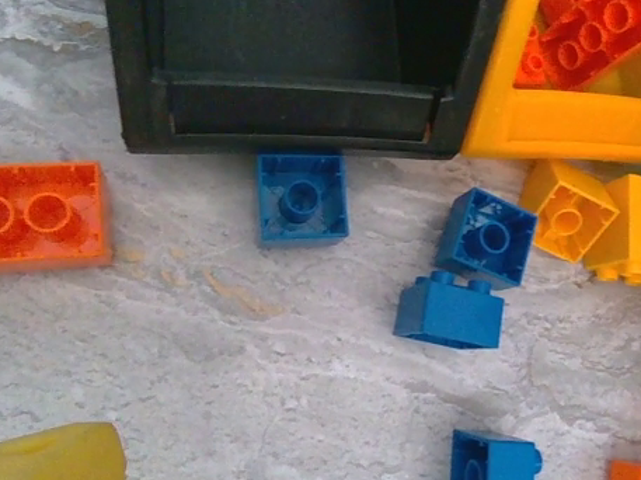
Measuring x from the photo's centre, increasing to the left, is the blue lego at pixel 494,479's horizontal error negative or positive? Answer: negative
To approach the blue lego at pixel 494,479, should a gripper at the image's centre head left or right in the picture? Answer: right
